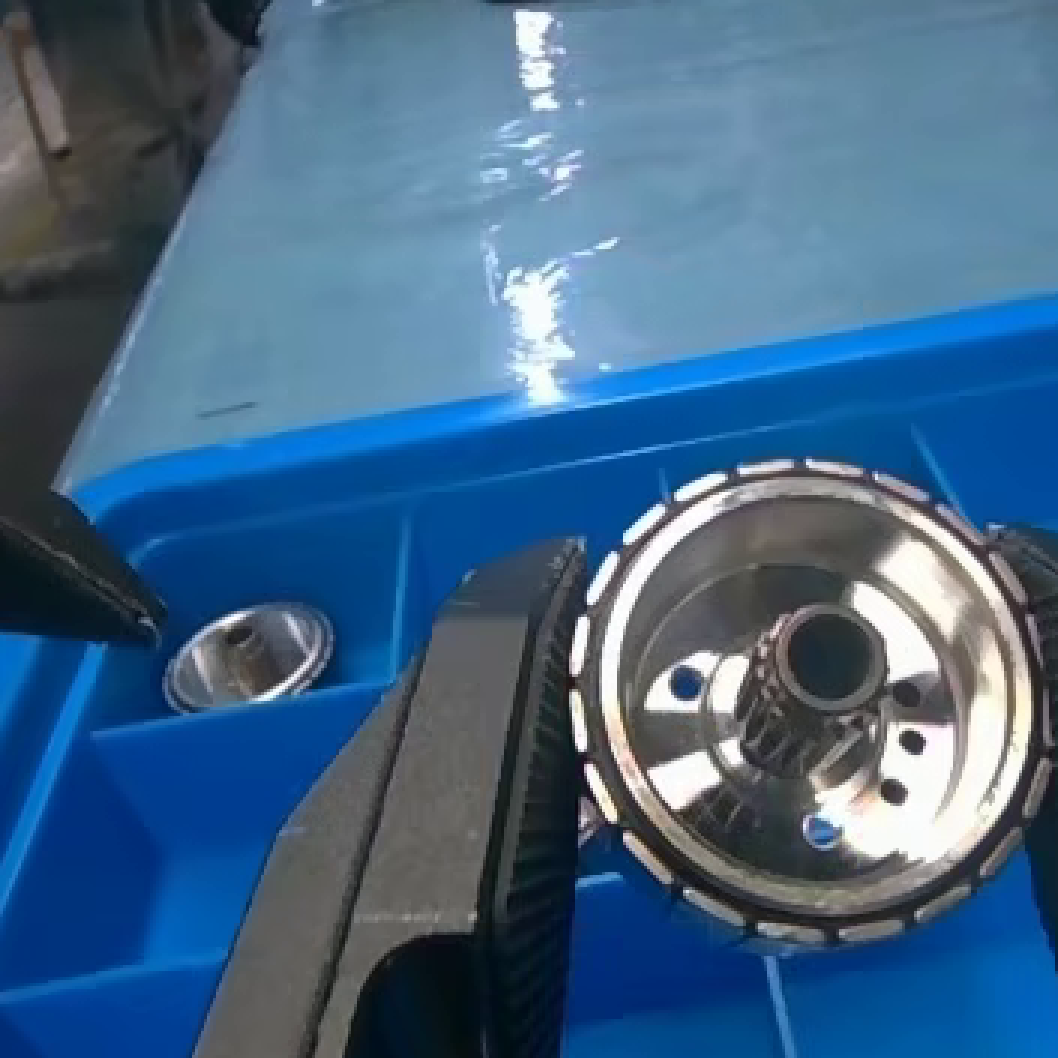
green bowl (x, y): not visible
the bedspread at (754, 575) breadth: can't see any bedspread
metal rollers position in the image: (807, 699)
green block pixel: not in view
